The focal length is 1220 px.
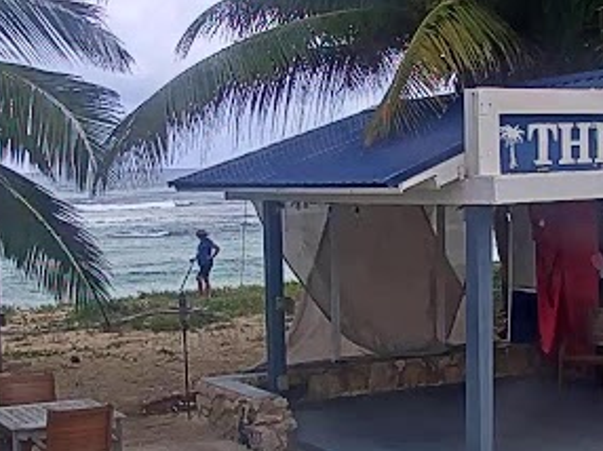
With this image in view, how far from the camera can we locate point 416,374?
11.6 m

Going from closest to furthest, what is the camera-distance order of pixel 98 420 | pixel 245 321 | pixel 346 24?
pixel 98 420
pixel 346 24
pixel 245 321

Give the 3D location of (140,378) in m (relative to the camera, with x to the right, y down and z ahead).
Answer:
(-1.95, 1.85, 14.73)

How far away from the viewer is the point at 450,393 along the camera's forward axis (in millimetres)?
11245

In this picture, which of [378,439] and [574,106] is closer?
[574,106]

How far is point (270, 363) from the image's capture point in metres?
10.8

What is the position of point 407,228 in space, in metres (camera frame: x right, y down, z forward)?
(1.07, 0.03, 12.24)

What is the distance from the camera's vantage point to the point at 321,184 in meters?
8.54

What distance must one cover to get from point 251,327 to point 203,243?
6.00 m

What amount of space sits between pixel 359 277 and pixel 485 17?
295 cm

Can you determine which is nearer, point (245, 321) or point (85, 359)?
point (85, 359)

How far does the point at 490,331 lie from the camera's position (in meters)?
7.90

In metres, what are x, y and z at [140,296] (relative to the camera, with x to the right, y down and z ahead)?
(-4.43, 1.94, 33.44)

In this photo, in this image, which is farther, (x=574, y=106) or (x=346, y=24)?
(x=346, y=24)

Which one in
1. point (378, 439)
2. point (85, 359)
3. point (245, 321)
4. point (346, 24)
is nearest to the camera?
point (378, 439)

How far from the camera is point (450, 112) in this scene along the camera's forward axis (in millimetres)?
9649

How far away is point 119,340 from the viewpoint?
20.4 metres

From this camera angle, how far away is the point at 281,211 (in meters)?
11.1

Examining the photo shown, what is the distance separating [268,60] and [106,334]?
12.3 meters

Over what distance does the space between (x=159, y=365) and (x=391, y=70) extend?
567 cm

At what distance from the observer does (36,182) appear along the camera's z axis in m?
10.9

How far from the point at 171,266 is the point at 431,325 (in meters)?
32.8

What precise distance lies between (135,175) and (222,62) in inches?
50.9
